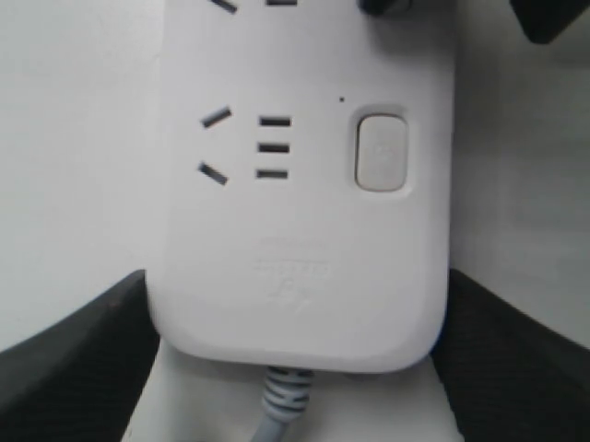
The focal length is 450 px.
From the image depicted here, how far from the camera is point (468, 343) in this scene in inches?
3.87

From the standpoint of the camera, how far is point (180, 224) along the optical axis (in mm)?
106

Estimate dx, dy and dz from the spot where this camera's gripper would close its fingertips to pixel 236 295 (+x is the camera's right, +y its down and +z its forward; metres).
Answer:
(-0.015, -0.010, -0.017)

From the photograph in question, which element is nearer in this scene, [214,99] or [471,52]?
[214,99]

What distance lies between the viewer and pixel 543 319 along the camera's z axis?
4.88 inches

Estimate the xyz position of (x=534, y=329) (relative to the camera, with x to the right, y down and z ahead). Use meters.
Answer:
(0.045, 0.024, 0.086)

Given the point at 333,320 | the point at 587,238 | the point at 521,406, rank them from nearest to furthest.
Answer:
the point at 521,406
the point at 333,320
the point at 587,238

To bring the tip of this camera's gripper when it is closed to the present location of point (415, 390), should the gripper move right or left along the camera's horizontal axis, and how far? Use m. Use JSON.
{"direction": "right", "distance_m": 0.032}

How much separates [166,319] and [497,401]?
71mm

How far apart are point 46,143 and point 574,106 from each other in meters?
0.153

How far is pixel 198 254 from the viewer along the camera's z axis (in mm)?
105

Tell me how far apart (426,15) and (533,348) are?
0.074m

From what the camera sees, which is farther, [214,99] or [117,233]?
[117,233]

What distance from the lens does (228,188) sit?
0.106 metres

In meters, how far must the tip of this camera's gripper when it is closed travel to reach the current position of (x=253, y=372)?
0.023

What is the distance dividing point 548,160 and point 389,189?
55 mm

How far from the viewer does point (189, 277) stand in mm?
104

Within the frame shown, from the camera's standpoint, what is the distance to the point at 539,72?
128 mm

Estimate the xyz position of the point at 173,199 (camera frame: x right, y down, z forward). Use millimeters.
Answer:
(-28, 0, 107)

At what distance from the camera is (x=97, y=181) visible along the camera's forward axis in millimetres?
137

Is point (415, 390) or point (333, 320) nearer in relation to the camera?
point (333, 320)

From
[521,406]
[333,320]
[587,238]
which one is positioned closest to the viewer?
[521,406]

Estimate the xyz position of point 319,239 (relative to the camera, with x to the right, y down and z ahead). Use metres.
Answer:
(0.006, 0.009, 0.102)

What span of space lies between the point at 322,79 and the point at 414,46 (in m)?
0.022

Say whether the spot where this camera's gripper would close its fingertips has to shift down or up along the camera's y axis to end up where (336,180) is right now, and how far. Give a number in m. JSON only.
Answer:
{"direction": "up", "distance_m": 0.037}

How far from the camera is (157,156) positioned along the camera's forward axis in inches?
4.36

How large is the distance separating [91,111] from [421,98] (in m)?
0.097
